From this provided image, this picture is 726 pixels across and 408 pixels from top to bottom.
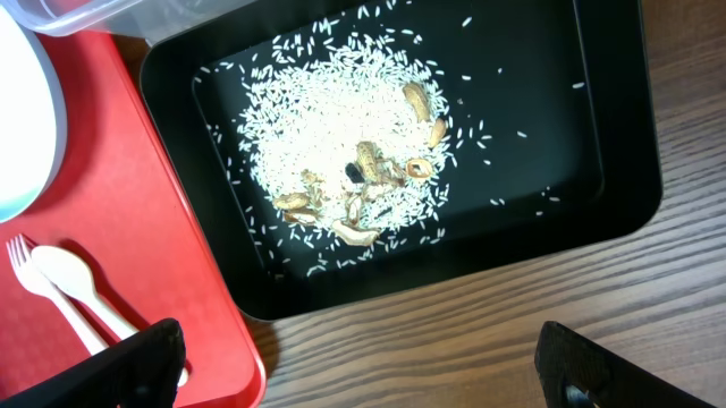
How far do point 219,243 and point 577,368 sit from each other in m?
0.222

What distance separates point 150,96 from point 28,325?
0.261 metres

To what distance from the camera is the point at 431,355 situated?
289 mm

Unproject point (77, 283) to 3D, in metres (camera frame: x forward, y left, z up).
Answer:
(0.292, 0.226, -0.065)

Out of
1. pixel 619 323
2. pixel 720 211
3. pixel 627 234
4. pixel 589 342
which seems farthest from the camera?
pixel 619 323

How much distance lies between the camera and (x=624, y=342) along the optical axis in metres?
0.270

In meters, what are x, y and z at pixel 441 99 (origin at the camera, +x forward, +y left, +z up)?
(0.235, -0.053, 0.067)

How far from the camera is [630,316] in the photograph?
26.4cm

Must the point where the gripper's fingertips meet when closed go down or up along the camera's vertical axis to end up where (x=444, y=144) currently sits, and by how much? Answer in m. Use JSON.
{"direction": "up", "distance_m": 0.074}

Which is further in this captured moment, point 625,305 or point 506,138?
point 625,305

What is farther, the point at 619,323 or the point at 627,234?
the point at 619,323

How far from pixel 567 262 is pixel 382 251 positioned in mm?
131

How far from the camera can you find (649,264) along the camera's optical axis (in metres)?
0.253

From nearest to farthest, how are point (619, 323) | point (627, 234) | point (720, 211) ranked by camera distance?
1. point (627, 234)
2. point (720, 211)
3. point (619, 323)

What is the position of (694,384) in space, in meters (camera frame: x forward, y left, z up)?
(0.273, -0.250, -0.135)

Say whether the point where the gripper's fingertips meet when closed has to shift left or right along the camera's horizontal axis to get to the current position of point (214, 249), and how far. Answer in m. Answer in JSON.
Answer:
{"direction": "left", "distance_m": 0.096}

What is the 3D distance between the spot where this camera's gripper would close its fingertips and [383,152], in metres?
0.166

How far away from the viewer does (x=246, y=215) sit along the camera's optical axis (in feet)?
0.892

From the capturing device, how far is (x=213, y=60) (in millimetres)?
244

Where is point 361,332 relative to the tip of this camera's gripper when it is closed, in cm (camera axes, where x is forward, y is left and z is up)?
(19.6, -0.2, -6.8)

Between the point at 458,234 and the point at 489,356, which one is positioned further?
the point at 489,356

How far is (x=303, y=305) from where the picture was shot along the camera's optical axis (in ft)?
0.849

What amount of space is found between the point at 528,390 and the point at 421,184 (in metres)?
0.189

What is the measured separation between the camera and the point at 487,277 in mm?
268

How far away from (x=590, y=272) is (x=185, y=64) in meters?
0.310

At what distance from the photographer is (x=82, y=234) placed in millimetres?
290

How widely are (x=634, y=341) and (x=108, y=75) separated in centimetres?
42.5
